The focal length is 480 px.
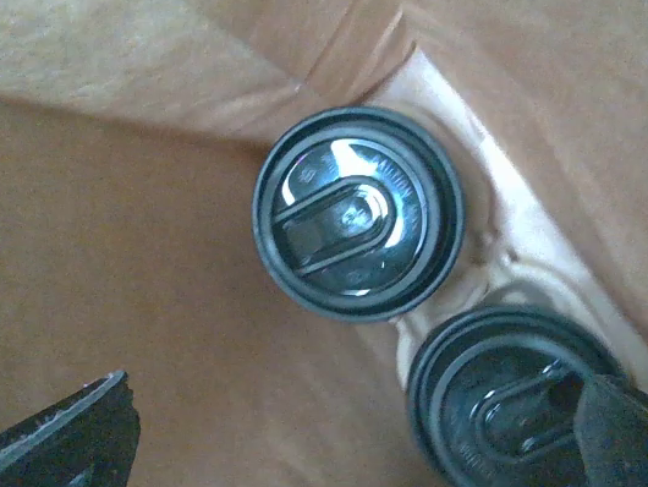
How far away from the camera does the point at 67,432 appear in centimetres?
7.6

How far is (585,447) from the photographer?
90mm

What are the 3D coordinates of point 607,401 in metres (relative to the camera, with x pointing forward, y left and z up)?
(0.082, -0.050, -0.028)

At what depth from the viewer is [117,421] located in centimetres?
9.0

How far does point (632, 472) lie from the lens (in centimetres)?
7.7

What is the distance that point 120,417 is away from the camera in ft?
0.298

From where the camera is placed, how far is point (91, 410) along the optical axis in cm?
8.2

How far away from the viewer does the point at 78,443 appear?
0.078m

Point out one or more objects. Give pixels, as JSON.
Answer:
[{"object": "pale pulp carrier", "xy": [495, 203]}]

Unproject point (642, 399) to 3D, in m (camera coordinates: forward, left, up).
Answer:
(0.078, -0.053, -0.026)

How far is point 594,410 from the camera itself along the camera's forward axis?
8.6cm
